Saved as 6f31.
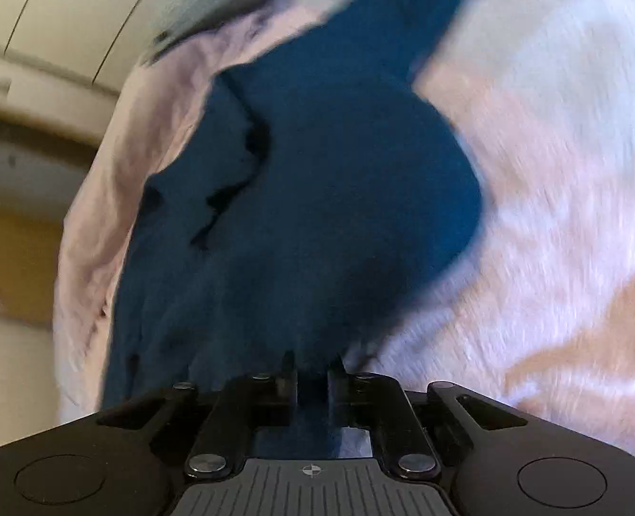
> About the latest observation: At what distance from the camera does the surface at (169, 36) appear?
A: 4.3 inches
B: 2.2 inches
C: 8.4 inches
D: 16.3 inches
D
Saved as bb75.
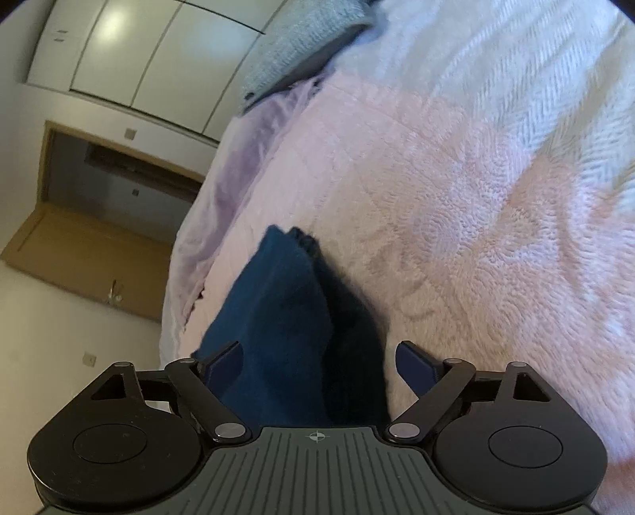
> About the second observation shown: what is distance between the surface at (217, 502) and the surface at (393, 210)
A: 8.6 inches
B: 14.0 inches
A
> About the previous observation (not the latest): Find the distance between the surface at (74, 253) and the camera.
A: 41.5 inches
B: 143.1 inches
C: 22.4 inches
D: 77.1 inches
C
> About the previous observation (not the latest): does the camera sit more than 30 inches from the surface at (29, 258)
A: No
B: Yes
B
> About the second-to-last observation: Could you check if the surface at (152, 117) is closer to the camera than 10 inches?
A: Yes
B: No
B
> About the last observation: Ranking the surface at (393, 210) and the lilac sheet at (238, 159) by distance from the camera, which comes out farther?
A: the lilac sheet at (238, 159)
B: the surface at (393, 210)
A
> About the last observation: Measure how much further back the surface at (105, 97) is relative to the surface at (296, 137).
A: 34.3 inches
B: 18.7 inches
A
